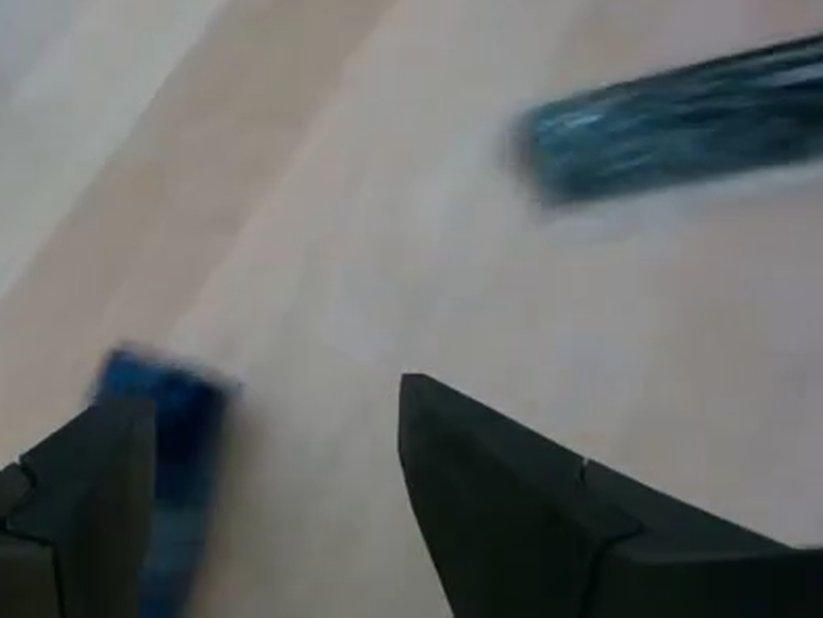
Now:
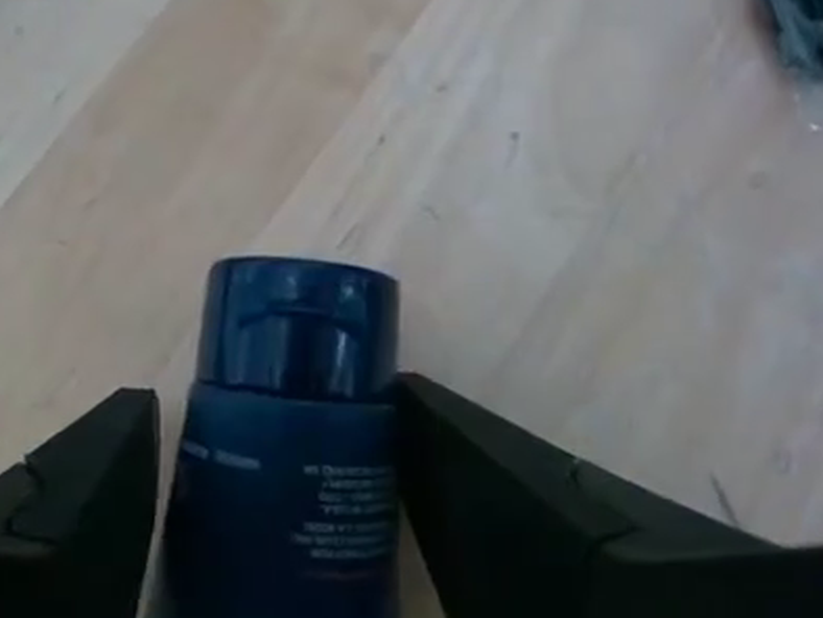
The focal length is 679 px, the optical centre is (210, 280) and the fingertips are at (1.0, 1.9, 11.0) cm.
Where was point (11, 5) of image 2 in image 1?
out of view
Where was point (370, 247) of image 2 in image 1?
[238, 355]
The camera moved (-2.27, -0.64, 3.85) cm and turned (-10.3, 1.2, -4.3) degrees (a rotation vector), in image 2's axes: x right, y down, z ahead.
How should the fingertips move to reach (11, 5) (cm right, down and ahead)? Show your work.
Match in image 1: out of view, so can't triangulate
Estimated depth ≈ 13.6 cm
Right of the camera = (x - centre x) · depth / focal length = (11 - 210) · 13.6 / 679 = -4.0 cm
Down from the camera = (y - centre y) · depth / focal length = (5 - 280) · 13.6 / 679 = -5.5 cm
From the fingertips = (right, down, depth) - fingertips = (-4.0, -5.5, 13.6) - (1.0, 1.9, 11.0) = (-5.0, -7.4, 2.6) cm
Between the fingers? no
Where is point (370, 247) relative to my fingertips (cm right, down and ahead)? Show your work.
Match in image 1: (238, 355)
Lens distortion: small
Without the rotation = (238, 355) rotated by (10.3, -1.2, 4.3) degrees = (223, 234)
Parallax in x = 223 - 370 = -147 px
Pixels from centre = 223 - 210 = 13 px
Depth = (focal length · move right - pixels from centre · move ahead) / parallax = (679 · (-2.27) - 13 · 3.85) / (-147) = (-1541.33 - 50.05) / (-147) = -1591.38 / (-147) = 10.8 cm
Right of the camera = (x - centre x) · depth / focal length = (370 - 210) · 10.8 / 679 = 2.5 cm
Down from the camera = (y - centre y) · depth / focal length = (247 - 280) · 10.8 / 679 = -0.5 cm
From the fingertips = (right, down, depth) - fingertips = (2.5, -0.5, 10.8) - (1.0, 1.9, 11.0) = (1.5, -2.4, -0.2) cm
Between the fingers? no
